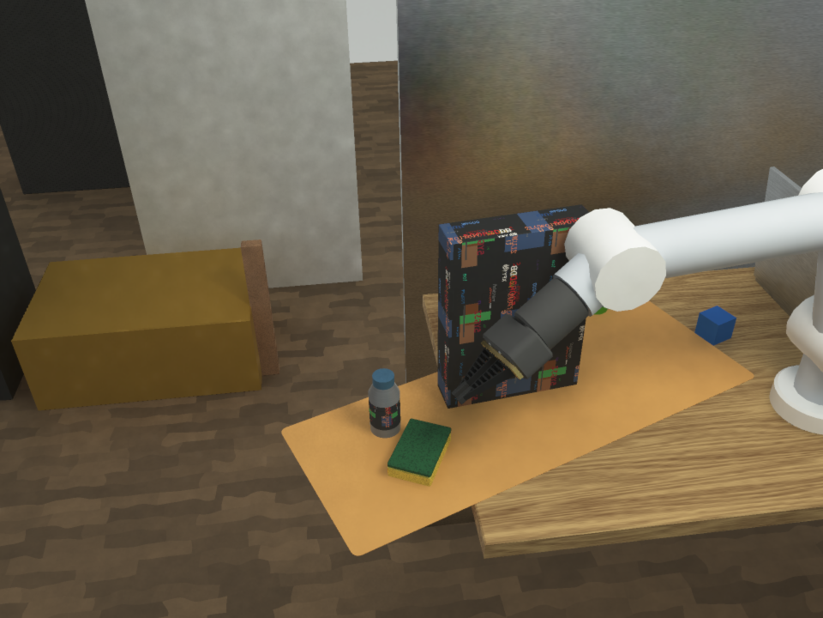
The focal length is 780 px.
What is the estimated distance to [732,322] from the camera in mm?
1254

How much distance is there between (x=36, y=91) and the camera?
3.500 meters

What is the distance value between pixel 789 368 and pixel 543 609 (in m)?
0.997

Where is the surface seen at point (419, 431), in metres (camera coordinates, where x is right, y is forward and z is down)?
(0.011, 1.075, 0.168)

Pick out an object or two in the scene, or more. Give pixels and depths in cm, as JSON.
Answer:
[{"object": "sponge", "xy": [419, 452], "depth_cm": 104.2}, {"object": "cube", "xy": [715, 325], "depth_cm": 124.4}]

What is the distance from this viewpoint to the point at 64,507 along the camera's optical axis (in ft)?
7.112

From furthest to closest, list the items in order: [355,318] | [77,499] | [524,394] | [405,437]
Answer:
1. [355,318]
2. [77,499]
3. [524,394]
4. [405,437]

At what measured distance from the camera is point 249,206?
9.338 ft

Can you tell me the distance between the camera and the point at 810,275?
1.236 m

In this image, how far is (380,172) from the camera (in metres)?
3.915

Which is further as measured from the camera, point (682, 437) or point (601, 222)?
point (682, 437)

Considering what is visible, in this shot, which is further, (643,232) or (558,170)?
(558,170)

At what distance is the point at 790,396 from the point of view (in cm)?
110.7

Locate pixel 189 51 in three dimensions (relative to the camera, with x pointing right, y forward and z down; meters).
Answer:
(-0.713, 2.512, -0.826)

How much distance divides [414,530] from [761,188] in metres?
1.104

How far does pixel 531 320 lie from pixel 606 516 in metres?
0.267

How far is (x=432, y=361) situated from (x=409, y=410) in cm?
62.9

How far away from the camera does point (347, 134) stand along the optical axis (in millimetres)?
2737
